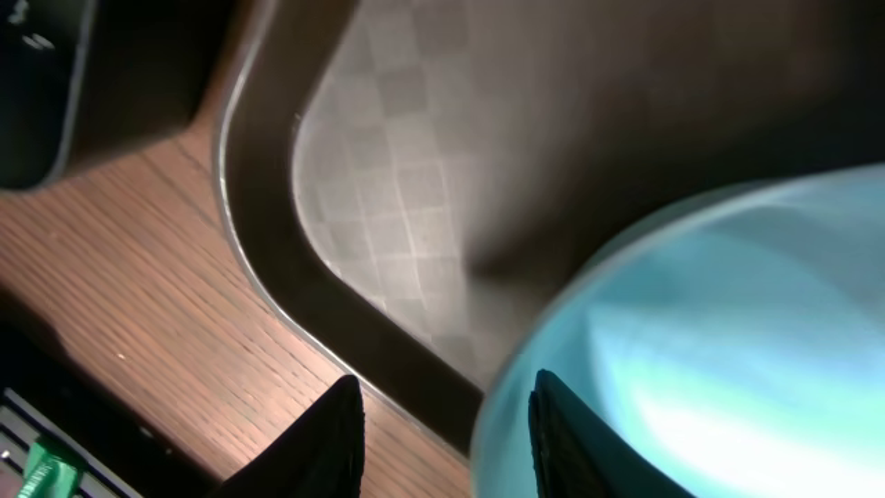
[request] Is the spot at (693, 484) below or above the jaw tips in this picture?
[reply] below
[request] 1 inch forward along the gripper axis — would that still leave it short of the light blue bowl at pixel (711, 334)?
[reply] nope
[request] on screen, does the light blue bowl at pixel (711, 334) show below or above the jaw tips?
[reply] above
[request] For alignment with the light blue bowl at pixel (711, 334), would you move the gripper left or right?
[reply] right
